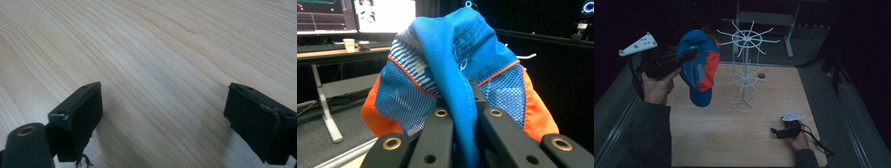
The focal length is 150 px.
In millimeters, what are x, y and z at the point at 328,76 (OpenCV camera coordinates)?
(-1251, -80, 1608)

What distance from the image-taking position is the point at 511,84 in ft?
0.37

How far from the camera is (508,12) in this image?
122.2 cm

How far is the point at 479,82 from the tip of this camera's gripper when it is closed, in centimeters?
2.0

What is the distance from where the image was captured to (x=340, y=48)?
1175 mm

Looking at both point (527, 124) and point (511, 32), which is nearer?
point (527, 124)

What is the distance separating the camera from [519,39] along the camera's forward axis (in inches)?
44.16

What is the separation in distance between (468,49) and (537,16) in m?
1.28

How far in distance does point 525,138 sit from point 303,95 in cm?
225.8

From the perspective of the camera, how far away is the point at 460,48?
0.11m

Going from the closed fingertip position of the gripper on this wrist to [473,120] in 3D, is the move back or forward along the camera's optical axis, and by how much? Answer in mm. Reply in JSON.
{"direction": "back", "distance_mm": 35}

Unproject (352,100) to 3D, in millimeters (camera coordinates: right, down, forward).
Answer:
(-1154, 202, 1878)

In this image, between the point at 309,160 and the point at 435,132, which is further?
the point at 309,160

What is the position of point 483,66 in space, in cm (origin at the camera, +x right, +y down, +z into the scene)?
(3.0, -1.4, 12.0)

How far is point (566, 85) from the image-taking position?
0.99 metres

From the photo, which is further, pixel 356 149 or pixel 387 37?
pixel 387 37

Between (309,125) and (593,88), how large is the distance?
2.27 meters

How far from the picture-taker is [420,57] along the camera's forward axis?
0.10 metres

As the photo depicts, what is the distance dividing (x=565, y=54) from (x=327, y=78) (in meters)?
2.13

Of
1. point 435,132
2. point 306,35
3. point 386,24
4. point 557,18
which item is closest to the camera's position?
point 435,132

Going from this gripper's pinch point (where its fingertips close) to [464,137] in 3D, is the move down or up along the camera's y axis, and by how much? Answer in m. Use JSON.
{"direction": "down", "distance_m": 0.018}

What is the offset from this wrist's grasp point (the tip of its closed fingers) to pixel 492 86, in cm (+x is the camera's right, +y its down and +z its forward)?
(2.6, -0.6, 0.2)

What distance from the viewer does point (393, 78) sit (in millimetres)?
109

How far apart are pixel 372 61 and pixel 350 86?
0.44 meters

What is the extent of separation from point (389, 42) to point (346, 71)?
0.65m

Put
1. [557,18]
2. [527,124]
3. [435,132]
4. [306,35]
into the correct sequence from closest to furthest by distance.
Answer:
[435,132] < [527,124] < [557,18] < [306,35]

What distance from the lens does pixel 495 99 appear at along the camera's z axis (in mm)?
110
